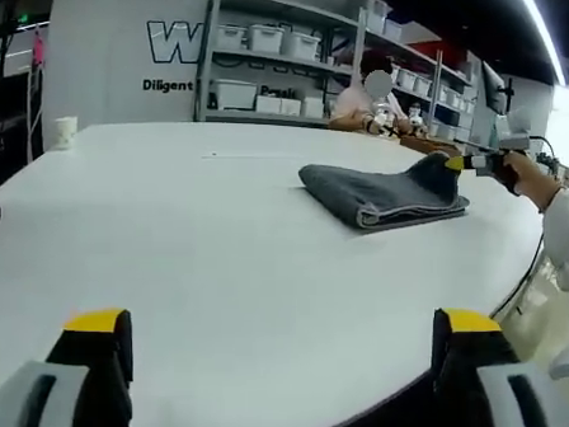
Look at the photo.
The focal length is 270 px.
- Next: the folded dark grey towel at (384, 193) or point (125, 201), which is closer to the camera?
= point (125, 201)
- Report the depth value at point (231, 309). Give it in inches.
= 8.1
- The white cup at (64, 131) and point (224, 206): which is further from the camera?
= white cup at (64, 131)
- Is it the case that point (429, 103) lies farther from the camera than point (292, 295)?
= Yes.
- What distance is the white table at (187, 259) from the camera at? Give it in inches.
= 10.0
